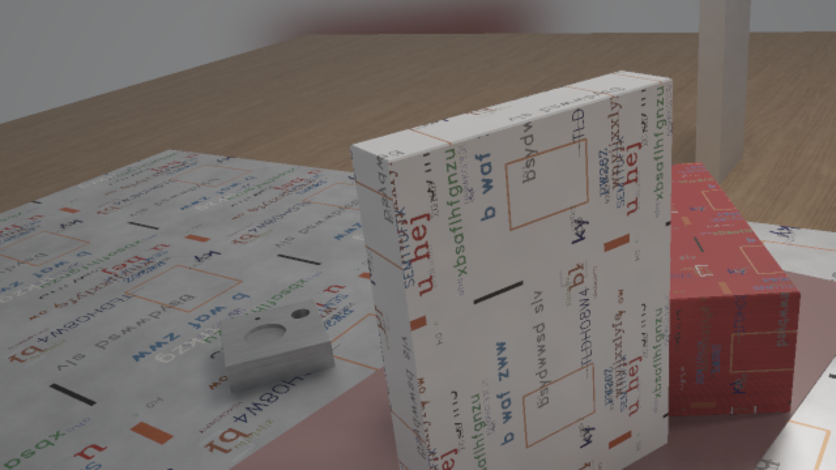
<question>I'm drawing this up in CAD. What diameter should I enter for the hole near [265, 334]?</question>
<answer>approx. 0.029 m</answer>
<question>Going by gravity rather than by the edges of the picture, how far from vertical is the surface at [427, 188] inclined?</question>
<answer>approx. 0°</answer>
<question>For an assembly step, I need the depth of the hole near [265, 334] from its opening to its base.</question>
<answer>approx. 0.003 m</answer>
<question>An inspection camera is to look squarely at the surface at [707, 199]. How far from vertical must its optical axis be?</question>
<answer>approx. 0°</answer>
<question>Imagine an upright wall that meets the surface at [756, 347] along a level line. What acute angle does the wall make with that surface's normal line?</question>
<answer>approx. 90°</answer>
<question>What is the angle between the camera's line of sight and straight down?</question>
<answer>approx. 67°</answer>
